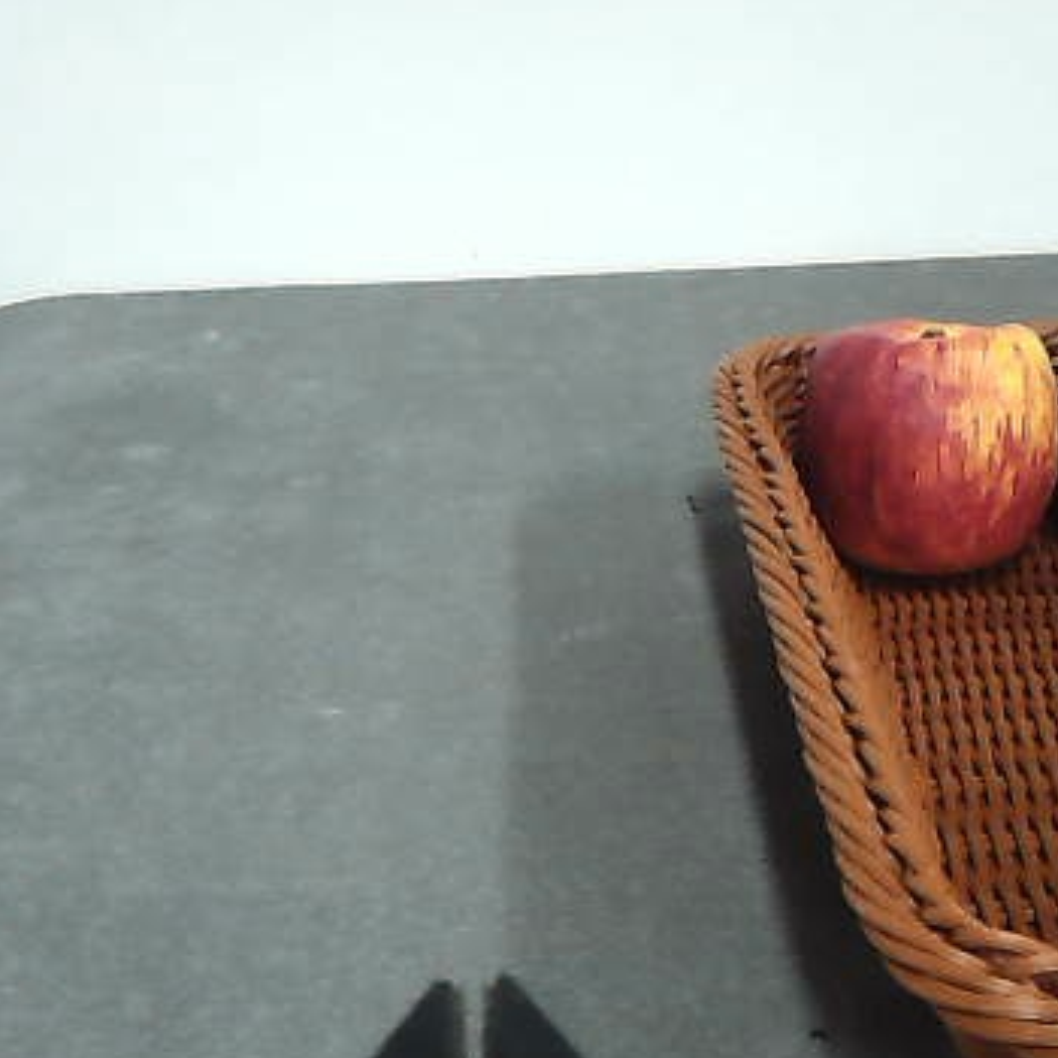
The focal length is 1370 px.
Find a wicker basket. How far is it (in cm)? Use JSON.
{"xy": [980, 711], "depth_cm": 34.2}
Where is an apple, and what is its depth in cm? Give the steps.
Location: (926, 454)
Edge pixels: (921, 574), (935, 320)
Span in the image = √((935 − 921)² + (574 − 320)²) = 254 px
Real span ≈ 6.9 cm
Depth = focal length × real span ÷ span in the image = 1370 × 6.9 ÷ 254 = 37.2 cm
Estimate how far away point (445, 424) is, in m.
0.541
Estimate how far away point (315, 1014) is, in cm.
28.0
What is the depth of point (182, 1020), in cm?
28.0
